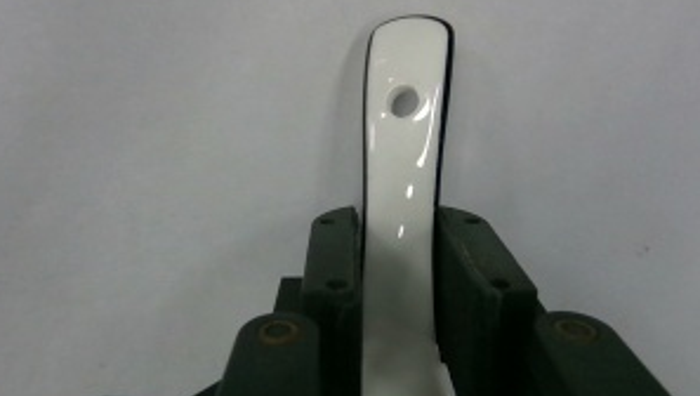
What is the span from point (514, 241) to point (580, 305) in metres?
0.021

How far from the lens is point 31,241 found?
108 mm

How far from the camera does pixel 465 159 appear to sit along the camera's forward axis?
11.3cm

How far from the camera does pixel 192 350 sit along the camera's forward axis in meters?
0.109

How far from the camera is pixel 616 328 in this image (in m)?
0.115

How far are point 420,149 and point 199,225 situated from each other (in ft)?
0.163

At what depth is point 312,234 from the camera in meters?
0.089

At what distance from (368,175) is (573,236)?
52mm

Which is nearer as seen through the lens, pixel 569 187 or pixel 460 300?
pixel 460 300

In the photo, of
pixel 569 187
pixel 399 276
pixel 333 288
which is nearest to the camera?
pixel 333 288

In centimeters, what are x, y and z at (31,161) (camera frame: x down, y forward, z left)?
(-0.8, 10.8, 6.7)

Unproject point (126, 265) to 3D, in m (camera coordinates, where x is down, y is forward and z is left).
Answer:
(0.014, 0.109, 0.048)

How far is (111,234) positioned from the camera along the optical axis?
10.9 cm

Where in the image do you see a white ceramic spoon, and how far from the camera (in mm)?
(401, 154), 96 mm

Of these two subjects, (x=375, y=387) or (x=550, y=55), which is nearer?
(x=375, y=387)

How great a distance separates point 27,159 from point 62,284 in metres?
0.027

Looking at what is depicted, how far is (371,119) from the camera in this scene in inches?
3.86

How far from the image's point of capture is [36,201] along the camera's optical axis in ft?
0.354
